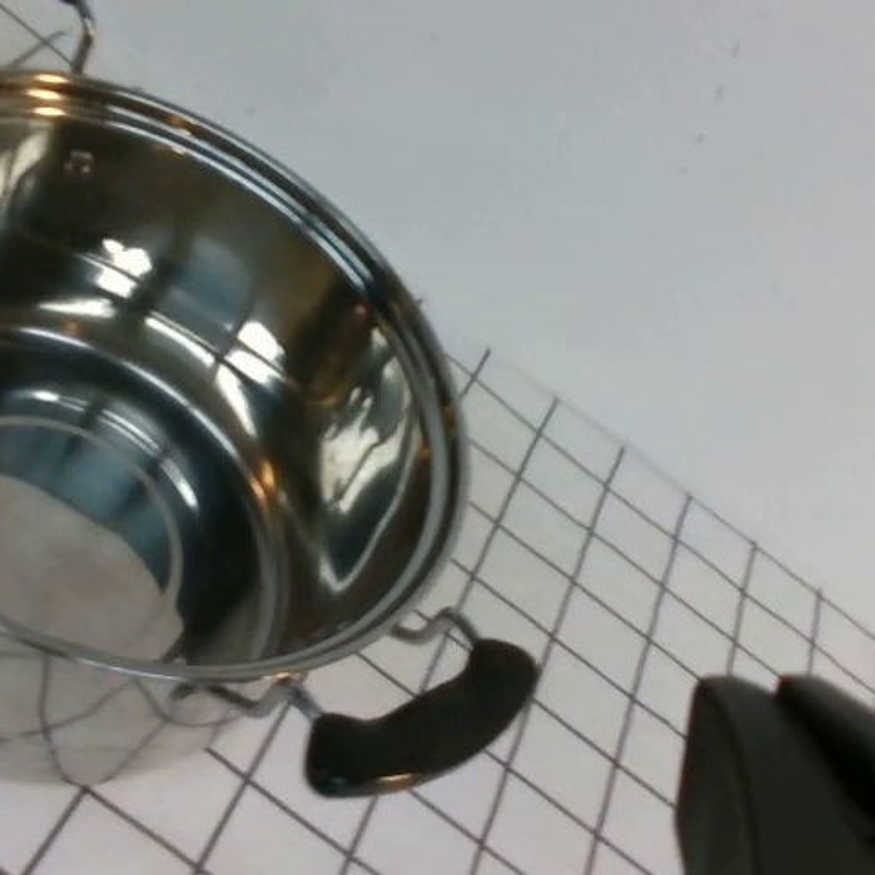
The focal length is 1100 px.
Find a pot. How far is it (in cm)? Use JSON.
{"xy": [110, 418], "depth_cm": 46.8}
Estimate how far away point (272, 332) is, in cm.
45.4
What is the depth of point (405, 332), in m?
0.418
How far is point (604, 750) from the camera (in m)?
0.513
